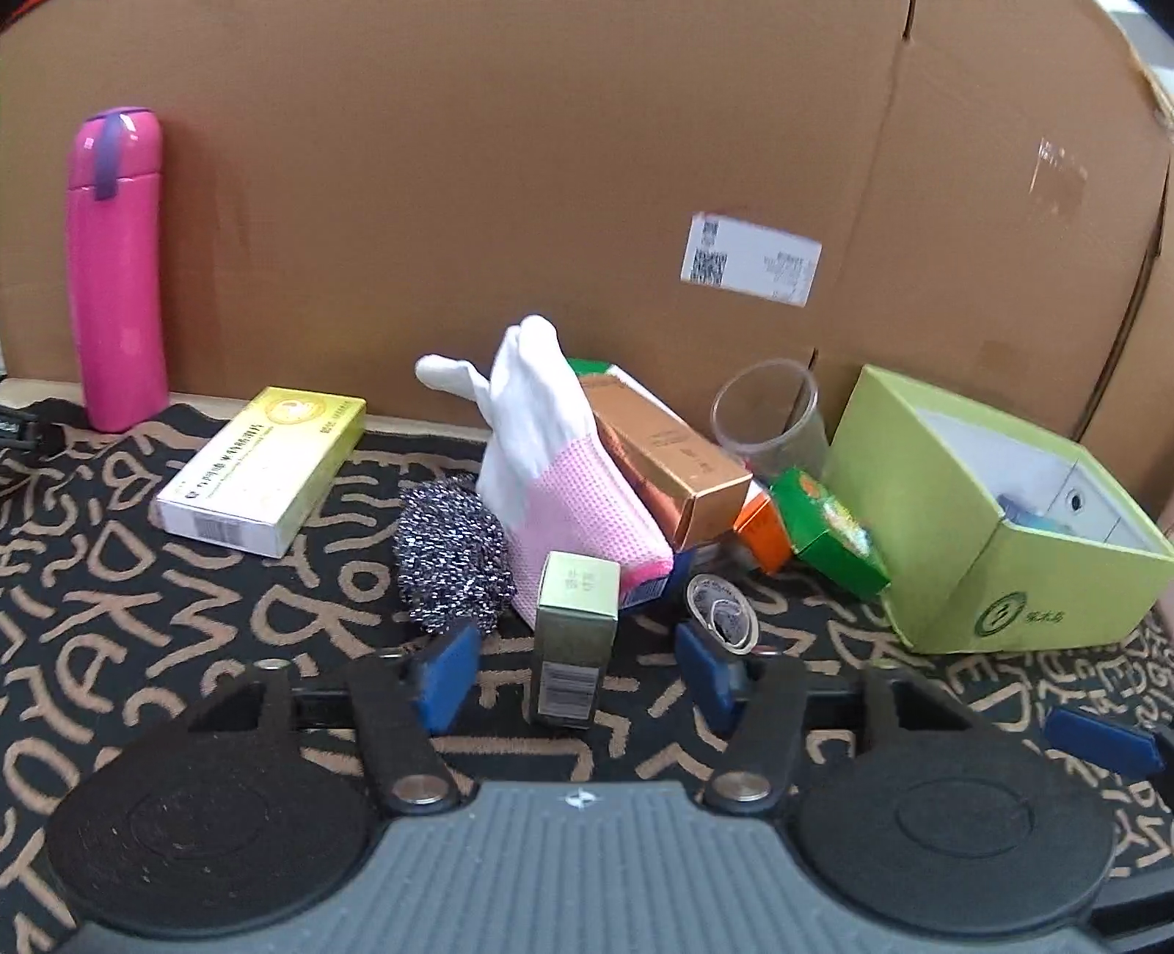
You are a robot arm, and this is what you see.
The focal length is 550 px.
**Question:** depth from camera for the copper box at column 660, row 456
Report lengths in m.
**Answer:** 0.177 meters.

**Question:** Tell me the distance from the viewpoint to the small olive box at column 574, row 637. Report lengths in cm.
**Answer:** 15.0 centimeters.

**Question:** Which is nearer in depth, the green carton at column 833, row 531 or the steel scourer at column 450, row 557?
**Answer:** The steel scourer.

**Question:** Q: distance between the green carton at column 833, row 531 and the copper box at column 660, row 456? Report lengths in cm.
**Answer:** 12.1 centimeters.

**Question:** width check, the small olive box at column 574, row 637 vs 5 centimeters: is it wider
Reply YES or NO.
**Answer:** NO.

